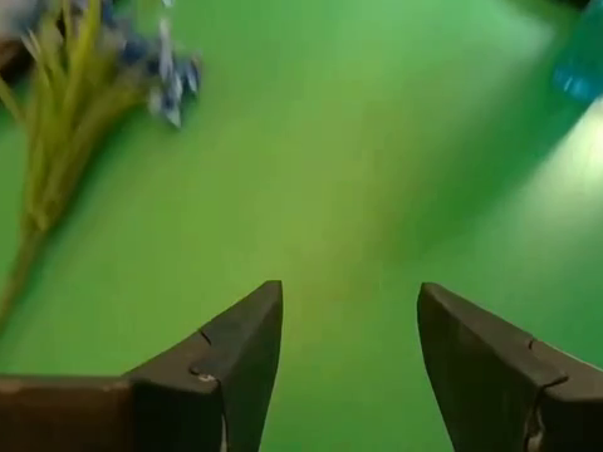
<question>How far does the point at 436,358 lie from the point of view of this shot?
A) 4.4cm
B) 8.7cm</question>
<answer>B) 8.7cm</answer>
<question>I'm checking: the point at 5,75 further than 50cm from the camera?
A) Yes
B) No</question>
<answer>B) No</answer>
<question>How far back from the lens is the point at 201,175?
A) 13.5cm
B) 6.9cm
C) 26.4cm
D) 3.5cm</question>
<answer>C) 26.4cm</answer>
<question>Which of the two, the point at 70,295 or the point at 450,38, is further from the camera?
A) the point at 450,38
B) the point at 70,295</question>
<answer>A) the point at 450,38</answer>
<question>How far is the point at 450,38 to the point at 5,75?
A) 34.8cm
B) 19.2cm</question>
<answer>A) 34.8cm</answer>
